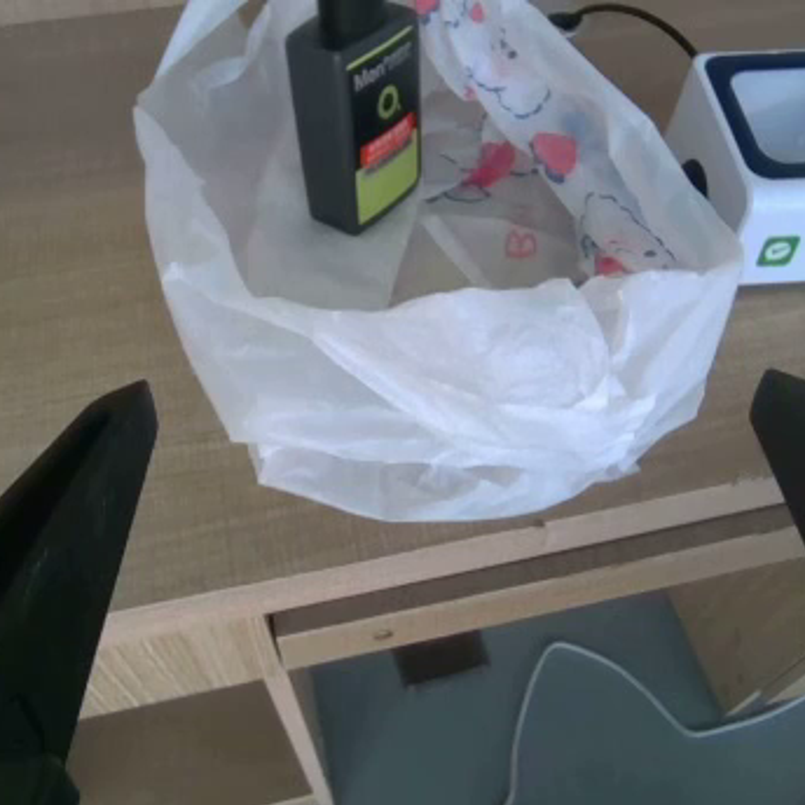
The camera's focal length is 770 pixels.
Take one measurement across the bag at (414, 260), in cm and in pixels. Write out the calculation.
Real size ≈ 21.3 cm
Edges: (157, 260), (740, 260)
Apparent size = 740 - 157 = 583 px
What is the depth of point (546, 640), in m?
0.97
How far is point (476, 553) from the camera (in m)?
0.31
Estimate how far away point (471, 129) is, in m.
0.43
